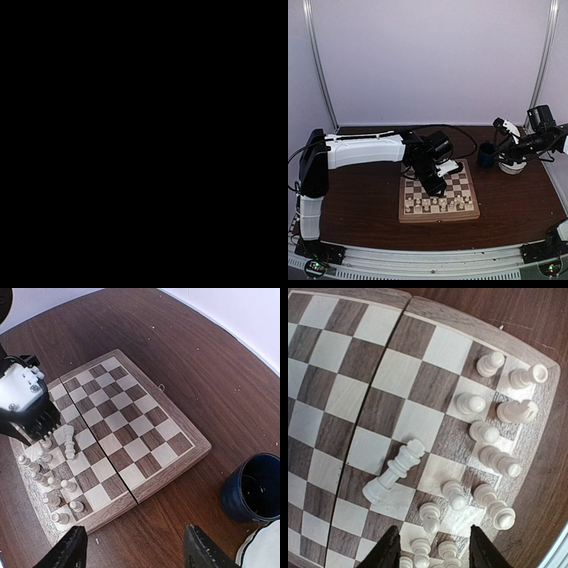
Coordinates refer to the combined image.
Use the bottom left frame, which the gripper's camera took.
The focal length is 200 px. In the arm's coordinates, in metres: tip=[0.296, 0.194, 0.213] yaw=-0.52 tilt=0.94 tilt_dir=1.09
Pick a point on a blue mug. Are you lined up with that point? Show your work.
Blue mug: pixel (259, 487)
Going straight down, the gripper lands at: (141, 537)
Gap right in the picture ≈ 0.191 m
Gap up in the picture ≈ 0.055 m
Picture right, in the arm's axes = (cos(yaw), sin(yaw)) = (cos(-0.52), sin(-0.52)) = (0.868, -0.497)
Picture up, in the arm's axes = (-sin(yaw), cos(yaw)) = (0.497, 0.868)
Move = gap right × picture right + gap up × picture up = 0.191 × (0.868, -0.497) + 0.055 × (0.497, 0.868) = (0.193, -0.047) m
New position = tip + move = (0.296, 0.194) + (0.193, -0.047) = (0.489, 0.147) m
Length of the move = √(0.193² + (-0.047)²) = 0.199 m
Lined up (within 0.02 m)? 0.199 ≥ 0.02, so no
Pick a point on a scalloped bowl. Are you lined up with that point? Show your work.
Scalloped bowl: pixel (278, 547)
Going straight down, the gripper lands at: (141, 537)
Gap right in the picture ≈ 0.196 m
Gap up in the picture ≈ -0.044 m
Picture right, in the arm's axes = (cos(yaw), sin(yaw)) = (cos(-0.52), sin(-0.52)) = (0.868, -0.497)
Picture up, in the arm's axes = (-sin(yaw), cos(yaw)) = (0.497, 0.868)
Move = gap right × picture right + gap up × picture up = 0.196 × (0.868, -0.497) + (-0.044) × (0.497, 0.868) = (0.148, -0.136) m
New position = tip + move = (0.296, 0.194) + (0.148, -0.136) = (0.444, 0.058) m
Length of the move = √(0.148² + (-0.136)²) = 0.201 m
Lined up (within 0.02 m)? 0.201 ≥ 0.02, so no
